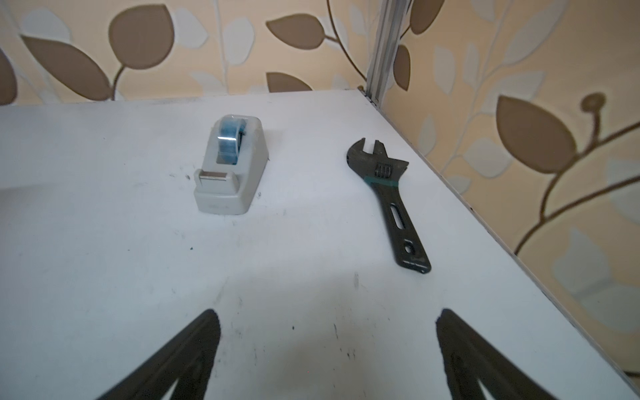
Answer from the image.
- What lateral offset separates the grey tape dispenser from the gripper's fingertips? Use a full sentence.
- I need to move sideways to line up with the grey tape dispenser, and the move is 4.3 inches to the left.
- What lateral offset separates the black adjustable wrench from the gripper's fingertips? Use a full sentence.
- I need to move sideways to line up with the black adjustable wrench, and the move is 3.3 inches to the right.
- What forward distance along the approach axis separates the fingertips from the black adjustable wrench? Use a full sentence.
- The approach-axis offset between the TCP and the black adjustable wrench is 7.6 inches.
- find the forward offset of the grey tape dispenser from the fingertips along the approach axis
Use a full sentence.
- Ignoring sideways offset, the grey tape dispenser is ahead of the fingertips along the gripper's pointing direction by 7.0 inches.
